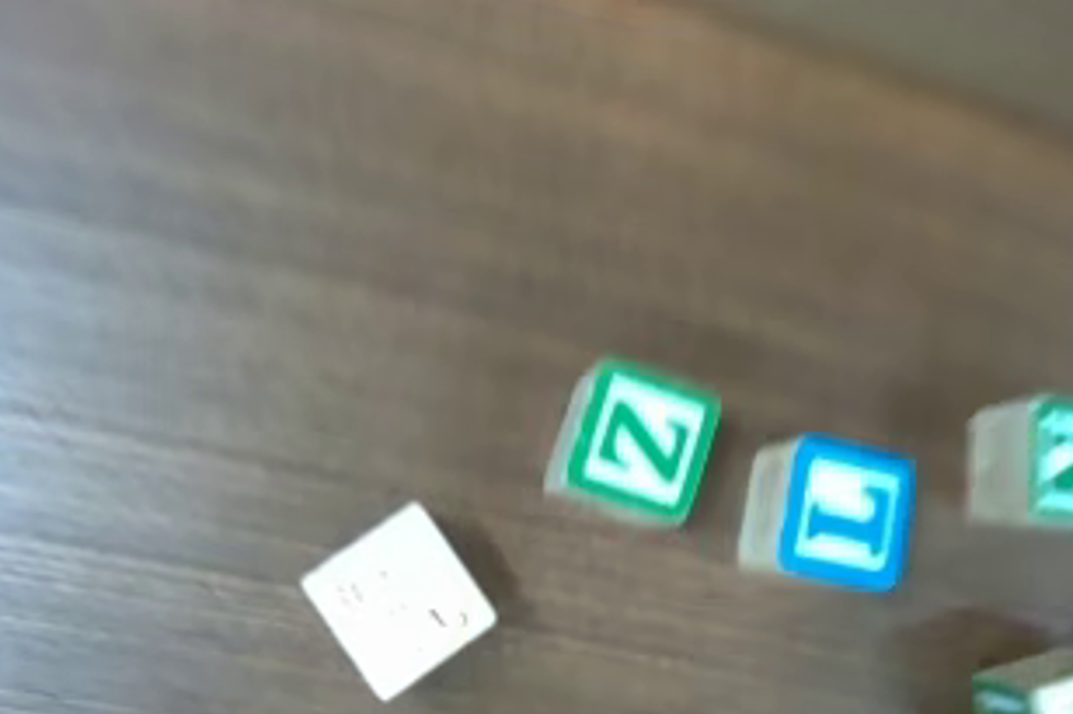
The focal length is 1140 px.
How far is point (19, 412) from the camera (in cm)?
25.9
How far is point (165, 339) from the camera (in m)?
0.268
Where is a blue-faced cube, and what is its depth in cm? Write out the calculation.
Position in the image: (834, 489)
Opposite edges: (817, 578), (841, 444)
Size in the image = sqrt((841 - 817)**2 + (578 - 444)**2) = 136 px
Physical size ~ 3.2 cm
Depth = focal length * physical size / size in the image = 1140 * 3.2 / 136 = 26.8 cm
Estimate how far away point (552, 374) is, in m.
0.287
